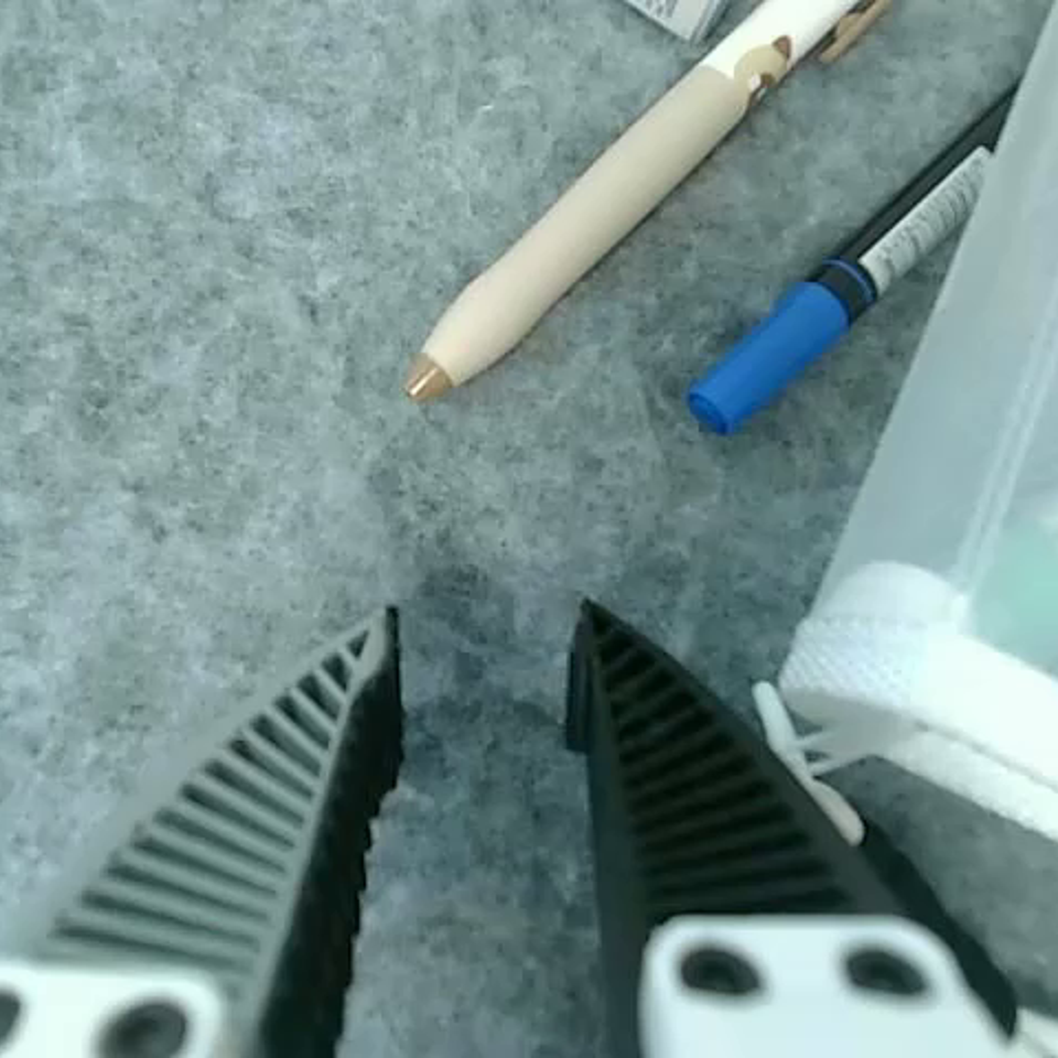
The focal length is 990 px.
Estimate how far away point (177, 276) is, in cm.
14.5
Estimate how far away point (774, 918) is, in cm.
8.6
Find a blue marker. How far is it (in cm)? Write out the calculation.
Location: (816, 314)
Edges: (700, 419), (993, 148)
Apparent span = √((993 - 700)² + (419 - 148)²) = 399 px
Real span ≈ 5.9 cm
Distance = focal length · real span / apparent span = 990 · 5.9 / 399 = 14.6 cm
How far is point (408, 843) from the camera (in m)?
0.135
